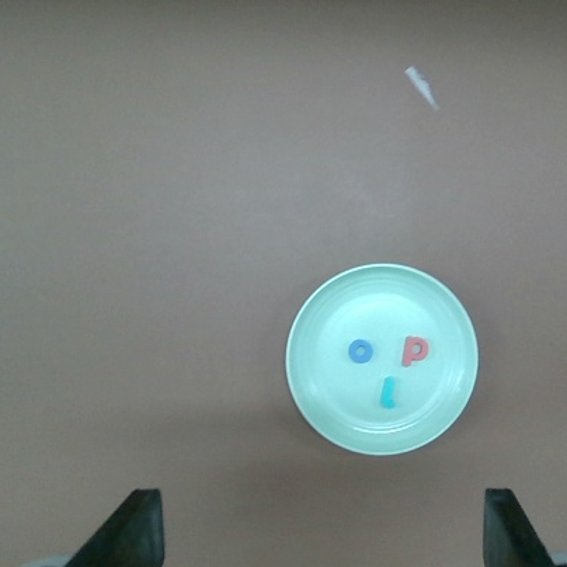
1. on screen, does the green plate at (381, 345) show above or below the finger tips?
above
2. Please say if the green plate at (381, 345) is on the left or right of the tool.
right
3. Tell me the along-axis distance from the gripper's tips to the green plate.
16.4 inches
